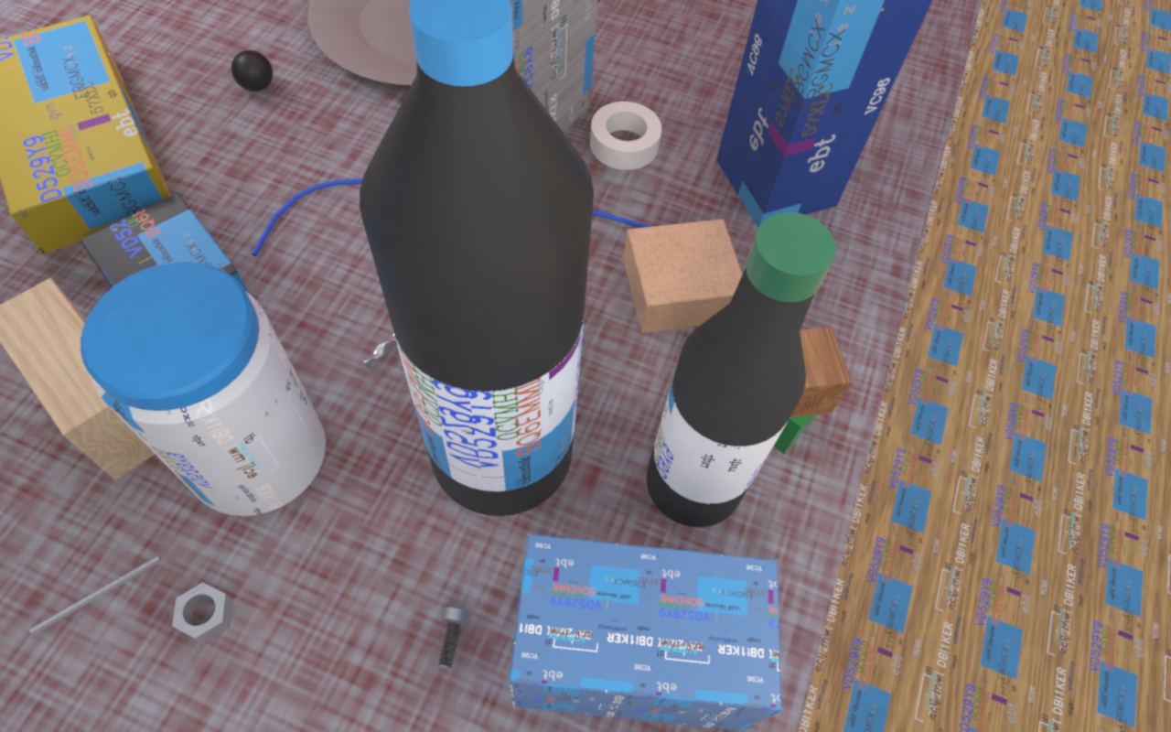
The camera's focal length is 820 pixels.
1. Which is the far one, the box at pixel (680, 273) or the surface at (86, 439)?
A) the box at pixel (680, 273)
B) the surface at (86, 439)
A)
2. Camera-to-bolt at pixel (452, 633) range?
A) 171.0 cm
B) 44.2 cm
C) 86.9 cm
B)
3. Work out how far the box at pixel (680, 273) is from the bolt at pixel (452, 633).
A) 26.6 cm
B) 44.8 cm
A)
4. Check if the nut at pixel (192, 602) is closer to camera than the bottle at pixel (482, 260).
A) Yes
B) No
B)
5. what's the gap in depth from the surface at (79, 557) to the surface at (130, 86)
A) 10.1 cm
B) 5.4 cm
C) 19.0 cm
D) 35.5 cm
C)
6. I want to know how far the surface at (1154, 405) is from the camera.
A) 84.4 cm
B) 260.4 cm
C) 148.3 cm
C)
7. Could you estimate how far the surface at (703, 403) is from the camera?
A) 37.3 cm
B) 17.9 cm
A)
8. depth check: the surface at (42, 199) beyond the surface at (181, 590)?
A) Yes
B) No
A)
